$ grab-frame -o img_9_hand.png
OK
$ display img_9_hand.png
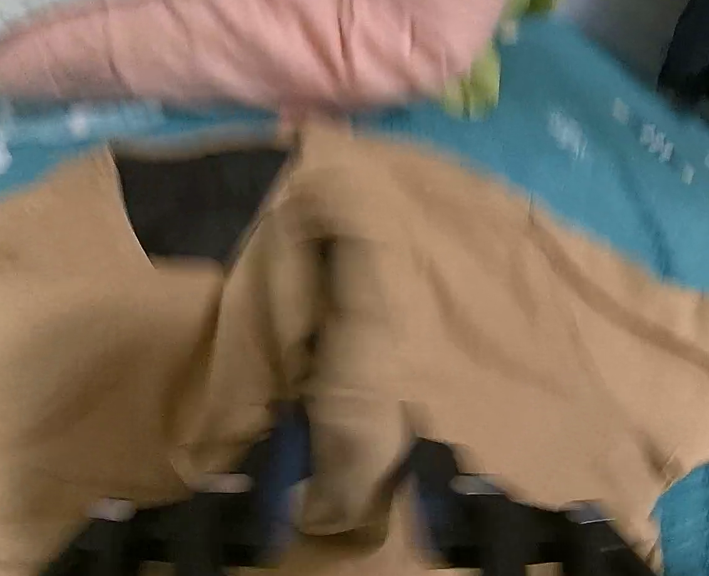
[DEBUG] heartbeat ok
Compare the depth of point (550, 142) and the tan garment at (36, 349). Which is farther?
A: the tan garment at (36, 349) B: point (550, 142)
B
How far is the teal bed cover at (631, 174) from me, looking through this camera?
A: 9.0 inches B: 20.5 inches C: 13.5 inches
C
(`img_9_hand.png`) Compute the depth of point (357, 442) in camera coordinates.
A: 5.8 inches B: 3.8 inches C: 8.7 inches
B
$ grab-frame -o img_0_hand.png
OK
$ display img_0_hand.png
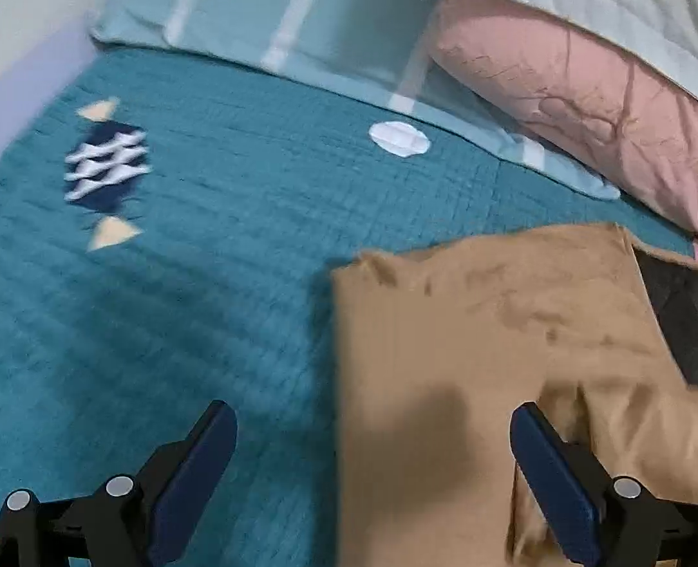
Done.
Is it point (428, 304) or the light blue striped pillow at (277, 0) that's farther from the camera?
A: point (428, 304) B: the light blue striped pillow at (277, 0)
B
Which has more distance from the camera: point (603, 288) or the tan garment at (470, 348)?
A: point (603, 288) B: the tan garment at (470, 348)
A
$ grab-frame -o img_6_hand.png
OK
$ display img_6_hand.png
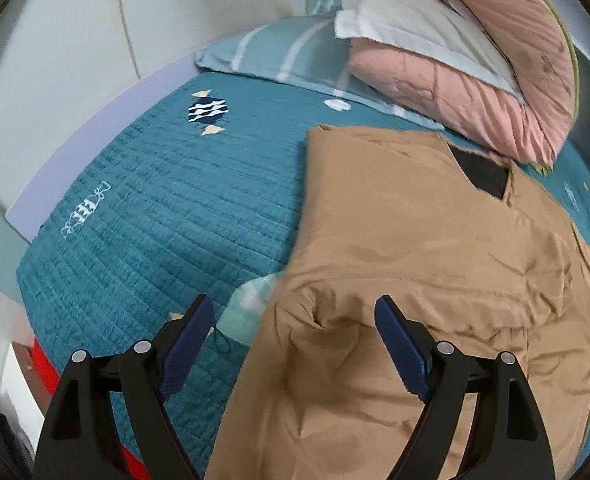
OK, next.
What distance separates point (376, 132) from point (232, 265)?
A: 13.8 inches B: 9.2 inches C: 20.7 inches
B
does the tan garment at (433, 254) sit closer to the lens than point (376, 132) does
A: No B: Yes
B
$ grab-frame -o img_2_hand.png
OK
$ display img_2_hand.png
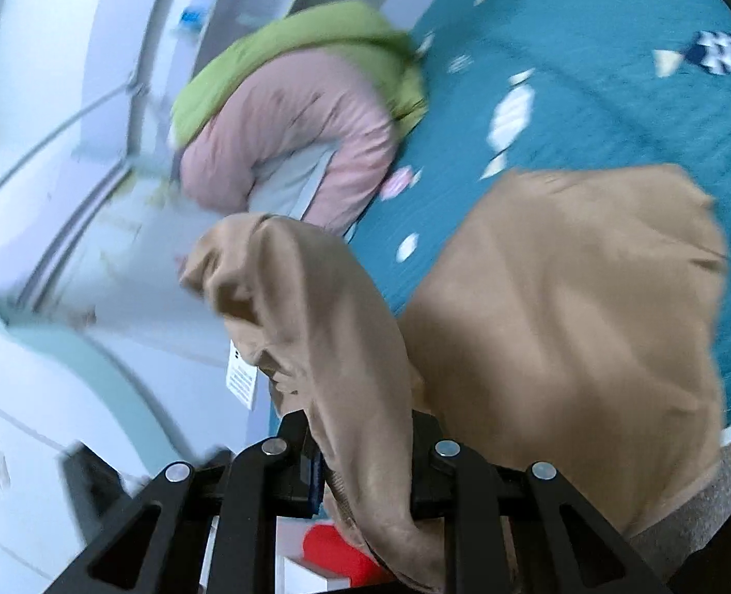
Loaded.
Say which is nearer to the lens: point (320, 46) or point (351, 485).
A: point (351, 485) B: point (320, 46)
A
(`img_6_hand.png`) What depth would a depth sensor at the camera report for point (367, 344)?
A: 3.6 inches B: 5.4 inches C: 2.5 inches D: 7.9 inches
B
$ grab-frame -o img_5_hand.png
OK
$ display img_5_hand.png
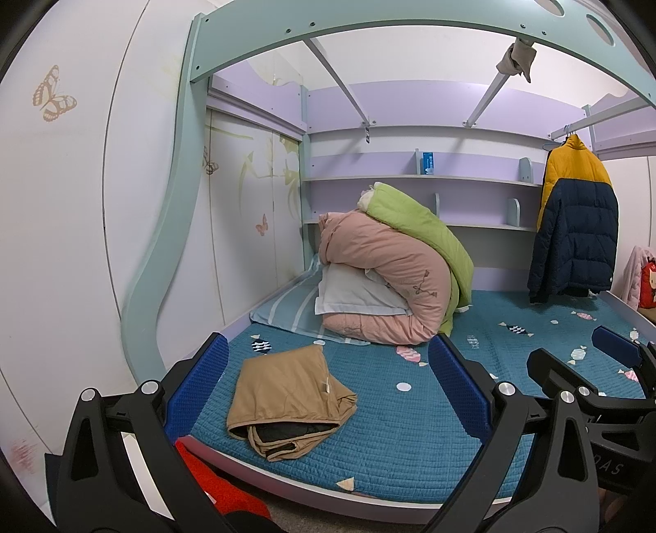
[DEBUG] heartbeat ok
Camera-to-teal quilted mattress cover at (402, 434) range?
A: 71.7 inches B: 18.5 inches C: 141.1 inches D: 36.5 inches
B
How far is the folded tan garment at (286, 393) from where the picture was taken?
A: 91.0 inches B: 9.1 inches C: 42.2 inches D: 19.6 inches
D
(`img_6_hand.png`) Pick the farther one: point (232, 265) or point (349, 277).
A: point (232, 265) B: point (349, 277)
A
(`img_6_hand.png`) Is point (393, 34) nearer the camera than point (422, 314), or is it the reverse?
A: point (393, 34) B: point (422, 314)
B
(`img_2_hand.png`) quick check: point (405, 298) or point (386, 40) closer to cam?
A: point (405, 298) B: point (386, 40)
A
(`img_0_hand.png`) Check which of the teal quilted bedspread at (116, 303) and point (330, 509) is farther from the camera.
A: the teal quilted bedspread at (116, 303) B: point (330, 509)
A
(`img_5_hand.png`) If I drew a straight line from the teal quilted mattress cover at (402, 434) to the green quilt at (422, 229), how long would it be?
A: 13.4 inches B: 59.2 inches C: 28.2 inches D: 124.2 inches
C
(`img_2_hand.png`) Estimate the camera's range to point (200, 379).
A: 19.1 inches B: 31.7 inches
B
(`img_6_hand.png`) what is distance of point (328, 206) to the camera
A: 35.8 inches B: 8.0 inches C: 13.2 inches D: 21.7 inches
B
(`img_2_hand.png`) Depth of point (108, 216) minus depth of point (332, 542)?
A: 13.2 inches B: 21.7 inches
A
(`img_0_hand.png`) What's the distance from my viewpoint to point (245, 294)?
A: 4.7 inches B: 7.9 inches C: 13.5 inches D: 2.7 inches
B
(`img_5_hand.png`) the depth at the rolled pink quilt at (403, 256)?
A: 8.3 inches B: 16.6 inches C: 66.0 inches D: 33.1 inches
D
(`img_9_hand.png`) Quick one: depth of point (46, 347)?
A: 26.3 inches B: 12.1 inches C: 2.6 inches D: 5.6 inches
D
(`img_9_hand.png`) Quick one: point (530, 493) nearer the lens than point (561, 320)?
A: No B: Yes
B
